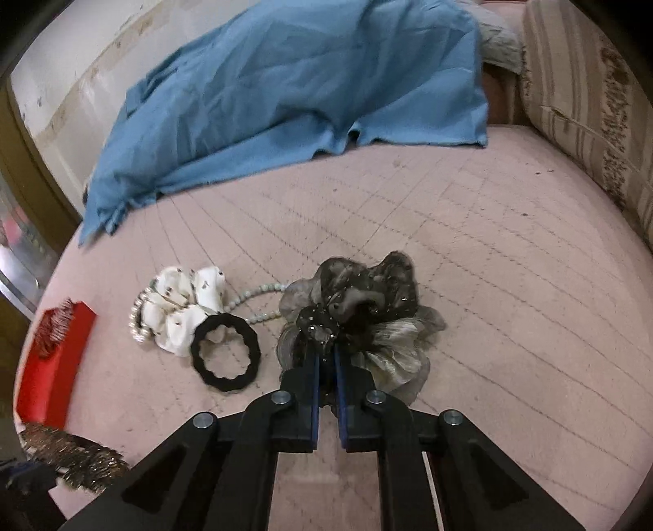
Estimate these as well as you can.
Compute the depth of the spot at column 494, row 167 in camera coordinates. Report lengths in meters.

The camera sees the spot at column 494, row 167 at a depth of 0.241m.

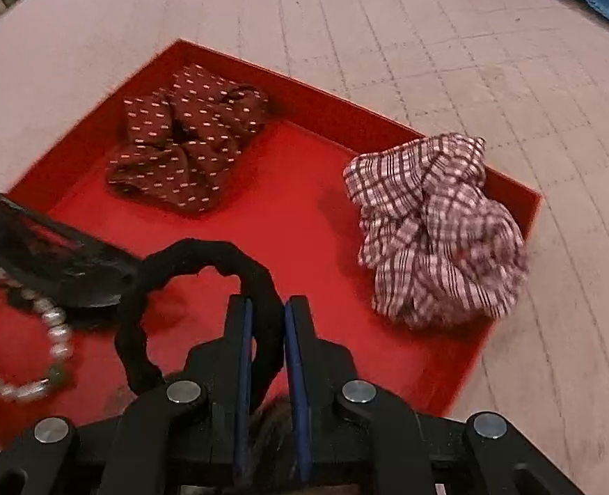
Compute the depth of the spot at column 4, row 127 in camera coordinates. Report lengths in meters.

The camera sees the spot at column 4, row 127 at a depth of 0.271m.

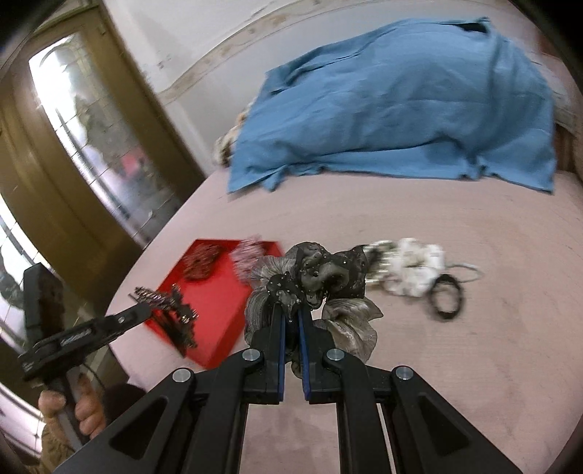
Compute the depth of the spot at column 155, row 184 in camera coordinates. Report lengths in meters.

The camera sees the spot at column 155, row 184 at a depth of 1.022m.

